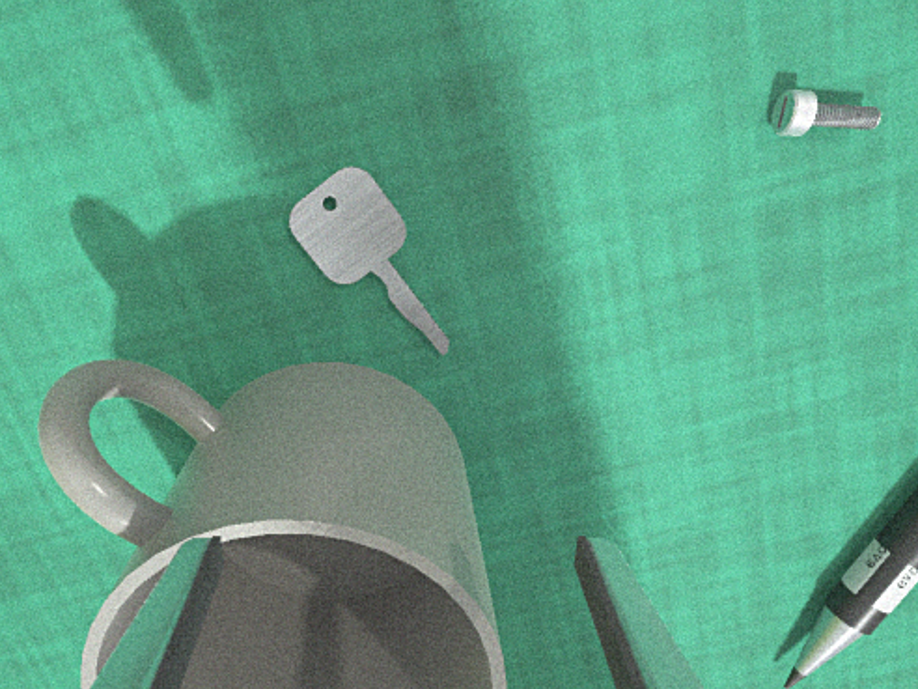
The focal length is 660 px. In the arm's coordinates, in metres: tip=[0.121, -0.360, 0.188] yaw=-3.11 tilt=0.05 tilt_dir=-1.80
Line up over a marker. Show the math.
Marker: pixel (874, 581)
Going straight down, the gripper lands at: (396, 330)
Offset right in the image ≈ 0.160 m
Offset up in the image ≈ -0.084 m
Image right, in the arm's axes = (cos(yaw), sin(yaw)) = (cos(-3.11), sin(-3.11)) = (-1.000, -0.032)
Image up, in the arm's axes = (-sin(yaw), cos(yaw)) = (0.032, -1.000)
Move = offset right × image right + offset up × image up = 0.160 × (-1.000, -0.032) + (-0.084) × (0.032, -1.000) = (-0.163, 0.079) m
New position = tip + move = (0.121, -0.360) + (-0.163, 0.079) = (-0.042, -0.281) m
Distance to move = √((-0.163)² + 0.079²) = 0.181 m
Lined up to begin with (within 0.02 m)? 0.181 ≥ 0.02, so no
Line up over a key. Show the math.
Key: pixel (361, 239)
Going straight down, the gripper lands at: (396, 330)
Offset right in the image ≈ -0.009 m
Offset up in the image ≈ 0.027 m
Image right, in the arm's axes = (cos(yaw), sin(yaw)) = (cos(-3.11), sin(-3.11)) = (-1.000, -0.032)
Image up, in the arm's axes = (-sin(yaw), cos(yaw)) = (0.032, -1.000)
Move = offset right × image right + offset up × image up = -0.009 × (-1.000, -0.032) + 0.027 × (0.032, -1.000) = (0.010, -0.027) m
New position = tip + move = (0.121, -0.360) + (0.010, -0.027) = (0.131, -0.387) m
Distance to move = √(0.010² + (-0.027)²) = 0.029 m
Lined up to begin with (within 0.02 m)? 0.029 ≥ 0.02, so no
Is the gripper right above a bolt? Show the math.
Bolt: pixel (823, 114)
Going straight down, the gripper lands at: (396, 330)
Offset right in the image ≈ 0.112 m
Offset up in the image ≈ 0.061 m
Image right, in the arm's axes = (cos(yaw), sin(yaw)) = (cos(-3.11), sin(-3.11)) = (-1.000, -0.032)
Image up, in the arm's axes = (-sin(yaw), cos(yaw)) = (0.032, -1.000)
Move = offset right × image right + offset up × image up = 0.112 × (-1.000, -0.032) + 0.061 × (0.032, -1.000) = (-0.110, -0.065) m
New position = tip + move = (0.121, -0.360) + (-0.110, -0.065) = (0.011, -0.425) m
Distance to move = √((-0.110)² + (-0.065)²) = 0.128 m
Lined up (within 0.02 m)? 0.128 ≥ 0.02, so no
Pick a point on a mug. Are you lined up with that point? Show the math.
Mug: pixel (301, 624)
Going straight down, the gripper lands at: (396, 330)
Offset right in the image ≈ -0.031 m
Offset up in the image ≈ -0.096 m
Image right, in the arm's axes = (cos(yaw), sin(yaw)) = (cos(-3.11), sin(-3.11)) = (-1.000, -0.032)
Image up, in the arm's axes = (-sin(yaw), cos(yaw)) = (0.032, -1.000)
Move = offset right × image right + offset up × image up = -0.031 × (-1.000, -0.032) + (-0.096) × (0.032, -1.000) = (0.028, 0.097) m
New position = tip + move = (0.121, -0.360) + (0.028, 0.097) = (0.149, -0.263) m
Distance to move = √(0.028² + 0.097²) = 0.101 m
Lined up (within 0.02 m)? 0.101 ≥ 0.02, so no
